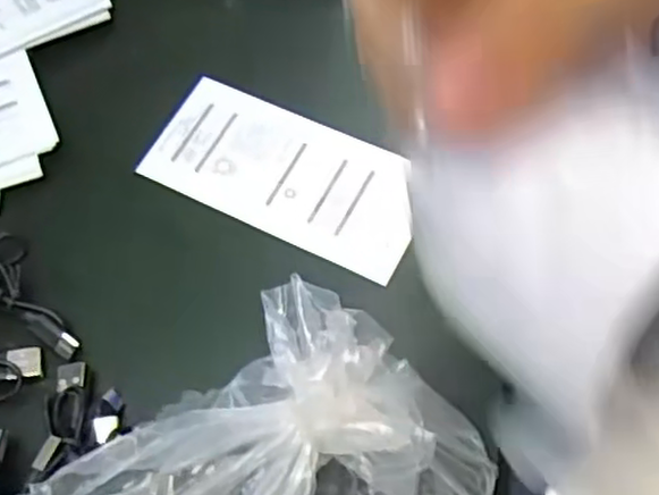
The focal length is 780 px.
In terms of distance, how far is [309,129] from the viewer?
13.33 inches

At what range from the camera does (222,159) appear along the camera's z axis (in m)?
0.337

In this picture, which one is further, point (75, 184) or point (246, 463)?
point (75, 184)

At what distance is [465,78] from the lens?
0.145 m

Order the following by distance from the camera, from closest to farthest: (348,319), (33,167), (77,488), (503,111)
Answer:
(503,111) → (77,488) → (348,319) → (33,167)

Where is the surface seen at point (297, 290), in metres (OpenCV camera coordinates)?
(-0.009, 0.012, 0.230)

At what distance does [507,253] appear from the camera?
0.509 ft

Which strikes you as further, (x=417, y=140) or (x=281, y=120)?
(x=281, y=120)

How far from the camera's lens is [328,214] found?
0.319m

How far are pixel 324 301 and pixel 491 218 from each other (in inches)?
3.30

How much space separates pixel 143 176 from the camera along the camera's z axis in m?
0.339

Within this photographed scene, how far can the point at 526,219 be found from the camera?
153 mm

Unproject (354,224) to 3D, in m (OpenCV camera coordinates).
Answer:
(0.010, -0.009, 0.315)

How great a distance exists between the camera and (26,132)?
339 mm

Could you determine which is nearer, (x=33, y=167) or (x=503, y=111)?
(x=503, y=111)

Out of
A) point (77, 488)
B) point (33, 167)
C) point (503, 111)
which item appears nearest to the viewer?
point (503, 111)

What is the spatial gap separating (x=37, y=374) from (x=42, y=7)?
17.4 centimetres

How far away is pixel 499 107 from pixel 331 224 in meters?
0.174

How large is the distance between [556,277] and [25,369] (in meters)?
0.220

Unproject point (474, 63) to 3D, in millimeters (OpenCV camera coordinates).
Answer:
(27, -34, 144)

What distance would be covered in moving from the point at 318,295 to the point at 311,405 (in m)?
0.032

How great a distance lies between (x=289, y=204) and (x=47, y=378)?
0.116m

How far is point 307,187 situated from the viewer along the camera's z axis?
0.326m
